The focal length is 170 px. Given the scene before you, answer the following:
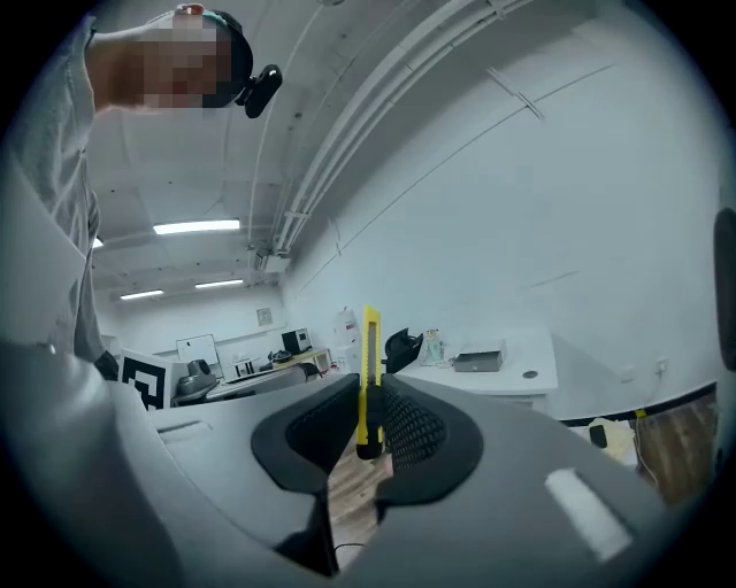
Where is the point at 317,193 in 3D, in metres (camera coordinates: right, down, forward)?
(-0.648, -1.194, 1.980)

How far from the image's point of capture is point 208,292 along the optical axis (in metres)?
4.210

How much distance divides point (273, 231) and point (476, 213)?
3479mm

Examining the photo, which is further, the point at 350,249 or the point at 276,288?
the point at 276,288

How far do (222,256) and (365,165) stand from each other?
4.183 m

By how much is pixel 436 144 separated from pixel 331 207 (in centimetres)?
179.1

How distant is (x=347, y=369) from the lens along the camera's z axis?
6.755 ft

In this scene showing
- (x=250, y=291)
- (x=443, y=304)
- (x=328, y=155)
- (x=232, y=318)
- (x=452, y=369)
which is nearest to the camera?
(x=452, y=369)

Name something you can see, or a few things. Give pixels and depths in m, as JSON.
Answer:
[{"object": "cutter", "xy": [369, 356], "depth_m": 0.110}]

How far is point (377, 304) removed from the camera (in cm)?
195.4

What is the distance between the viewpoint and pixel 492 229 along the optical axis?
98.6 cm

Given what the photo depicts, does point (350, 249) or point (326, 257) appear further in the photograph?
point (326, 257)

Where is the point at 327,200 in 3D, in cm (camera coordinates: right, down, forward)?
(-69.2, -143.9, 262.2)

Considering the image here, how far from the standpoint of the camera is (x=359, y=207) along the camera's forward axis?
202.9cm

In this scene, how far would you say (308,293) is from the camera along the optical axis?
3.595 meters

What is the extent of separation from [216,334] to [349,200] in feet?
17.414

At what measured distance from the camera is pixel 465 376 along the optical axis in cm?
77.0

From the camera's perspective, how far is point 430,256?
1.386 metres
